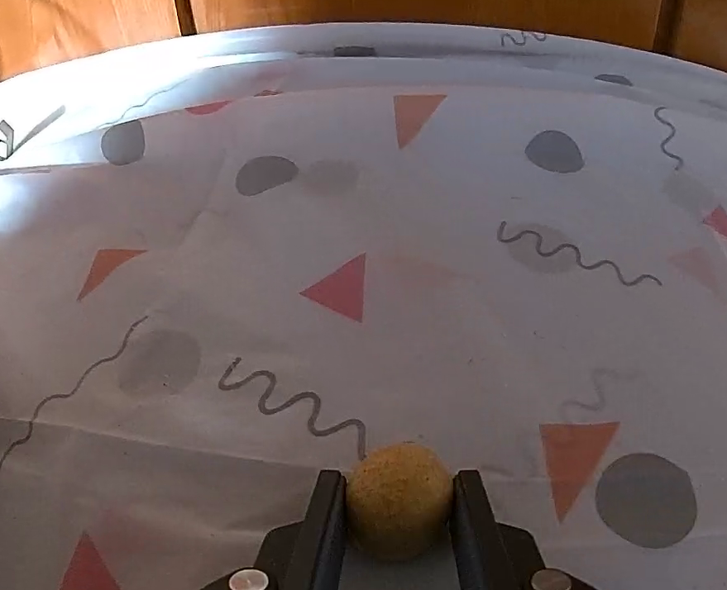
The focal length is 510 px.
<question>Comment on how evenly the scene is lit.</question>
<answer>The lighting is uneven, with bright glare at the upper left and dimmer, shadowed areas elsewhere.</answer>
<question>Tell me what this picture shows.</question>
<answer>A gripper's two dark fingers hold a round, tan object in front of a pale covering printed with shapes and squiggles, with wooden panels behind it.</answer>
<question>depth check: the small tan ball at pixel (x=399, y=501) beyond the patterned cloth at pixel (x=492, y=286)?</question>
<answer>no</answer>
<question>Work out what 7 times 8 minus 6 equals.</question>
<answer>It equals 50.</answer>
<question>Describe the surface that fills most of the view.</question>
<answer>It is a pale covering printed with triangles, rounded grey spots and squiggly lines.</answer>
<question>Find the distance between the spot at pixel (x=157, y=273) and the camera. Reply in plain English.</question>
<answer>That's 7.6 inches.</answer>
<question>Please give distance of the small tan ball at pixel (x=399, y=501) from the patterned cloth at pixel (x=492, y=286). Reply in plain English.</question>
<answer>It comes to 3.7 inches.</answer>
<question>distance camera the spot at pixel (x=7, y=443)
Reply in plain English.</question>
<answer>Roughly 5.3 inches.</answer>
